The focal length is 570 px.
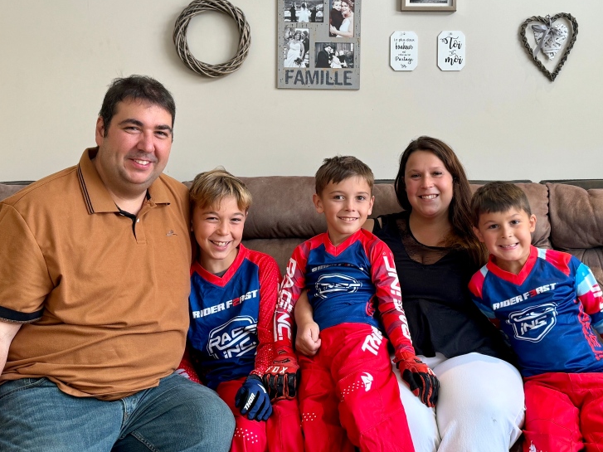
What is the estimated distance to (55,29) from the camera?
242 cm

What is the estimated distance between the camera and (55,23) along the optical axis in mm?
2419

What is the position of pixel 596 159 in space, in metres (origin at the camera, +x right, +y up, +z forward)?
(1.29, 0.29, 2.51)

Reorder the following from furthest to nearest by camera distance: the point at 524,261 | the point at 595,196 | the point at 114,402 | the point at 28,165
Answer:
1. the point at 28,165
2. the point at 595,196
3. the point at 524,261
4. the point at 114,402

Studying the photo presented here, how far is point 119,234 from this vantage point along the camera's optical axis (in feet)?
4.93

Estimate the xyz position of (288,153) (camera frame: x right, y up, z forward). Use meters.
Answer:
(-0.06, 0.32, 2.50)

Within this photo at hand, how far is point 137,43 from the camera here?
2433mm

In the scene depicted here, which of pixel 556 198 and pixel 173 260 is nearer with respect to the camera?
pixel 173 260

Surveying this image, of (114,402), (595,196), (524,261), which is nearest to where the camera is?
(114,402)

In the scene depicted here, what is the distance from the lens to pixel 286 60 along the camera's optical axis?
8.03 feet

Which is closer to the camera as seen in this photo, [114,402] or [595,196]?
[114,402]

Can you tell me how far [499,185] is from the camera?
1.77 m

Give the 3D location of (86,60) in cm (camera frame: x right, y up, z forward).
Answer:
(-92, 71, 244)

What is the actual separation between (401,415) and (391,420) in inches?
1.2

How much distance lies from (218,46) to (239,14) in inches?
6.3

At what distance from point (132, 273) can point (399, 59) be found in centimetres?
154

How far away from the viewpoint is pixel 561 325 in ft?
5.44

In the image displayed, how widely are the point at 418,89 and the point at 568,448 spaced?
158cm

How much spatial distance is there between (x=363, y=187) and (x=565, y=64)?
4.27 feet

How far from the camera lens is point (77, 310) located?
1.43 m

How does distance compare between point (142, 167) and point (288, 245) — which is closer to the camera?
point (142, 167)

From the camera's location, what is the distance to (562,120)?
8.21ft

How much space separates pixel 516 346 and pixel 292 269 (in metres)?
0.72
